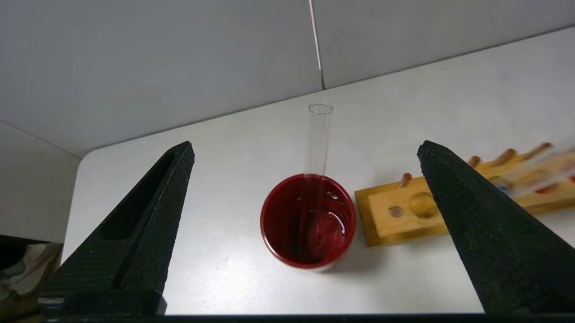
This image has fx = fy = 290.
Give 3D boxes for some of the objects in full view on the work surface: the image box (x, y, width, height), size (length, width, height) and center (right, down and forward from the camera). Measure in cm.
- red cup: [261, 174, 95, 95]; [8.2, 7.8, 8.8]; [2.6, 6.7, 29.3] cm

